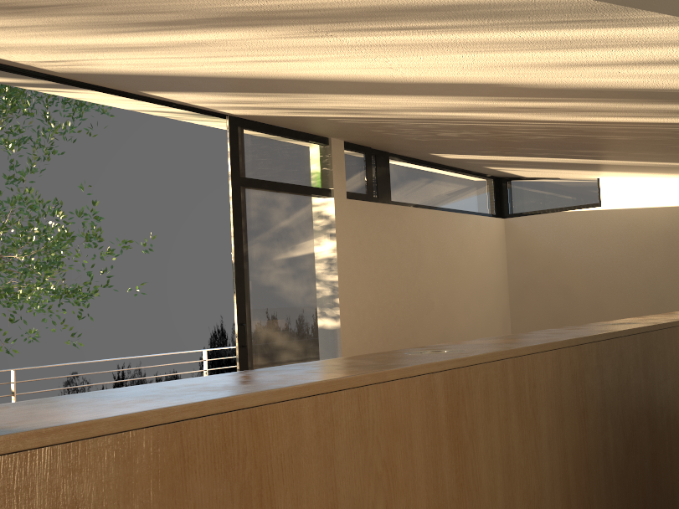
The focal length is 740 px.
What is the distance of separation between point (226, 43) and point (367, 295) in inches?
135

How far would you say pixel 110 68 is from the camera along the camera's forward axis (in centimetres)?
395

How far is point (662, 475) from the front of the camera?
8.08ft

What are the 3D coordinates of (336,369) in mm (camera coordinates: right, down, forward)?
(-6, 217, 1393)

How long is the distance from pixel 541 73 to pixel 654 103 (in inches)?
32.8

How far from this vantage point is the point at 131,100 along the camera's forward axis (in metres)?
5.05

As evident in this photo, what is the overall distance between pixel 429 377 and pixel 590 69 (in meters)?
2.19

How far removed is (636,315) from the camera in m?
7.38

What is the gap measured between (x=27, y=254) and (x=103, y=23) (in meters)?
4.97

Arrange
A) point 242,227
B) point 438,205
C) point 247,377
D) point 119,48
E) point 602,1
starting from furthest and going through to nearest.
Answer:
1. point 438,205
2. point 242,227
3. point 119,48
4. point 602,1
5. point 247,377

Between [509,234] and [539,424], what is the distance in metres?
6.71

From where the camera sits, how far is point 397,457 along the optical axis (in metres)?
1.33

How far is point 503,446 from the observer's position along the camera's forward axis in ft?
5.37

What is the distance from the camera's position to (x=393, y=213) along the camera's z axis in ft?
22.0

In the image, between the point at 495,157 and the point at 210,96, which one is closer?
the point at 210,96

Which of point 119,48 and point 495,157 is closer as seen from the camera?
point 119,48

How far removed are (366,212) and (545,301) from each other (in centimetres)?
273

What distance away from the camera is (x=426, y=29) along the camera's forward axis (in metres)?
2.75

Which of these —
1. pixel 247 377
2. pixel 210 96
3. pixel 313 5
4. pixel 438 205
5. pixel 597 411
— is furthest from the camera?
pixel 438 205

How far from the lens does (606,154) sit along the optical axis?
582 centimetres

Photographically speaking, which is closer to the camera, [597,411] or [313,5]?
[597,411]

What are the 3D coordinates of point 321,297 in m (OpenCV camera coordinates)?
(-0.15, 0.34, 5.91)

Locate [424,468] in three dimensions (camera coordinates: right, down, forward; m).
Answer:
(0.16, 0.41, 1.39)
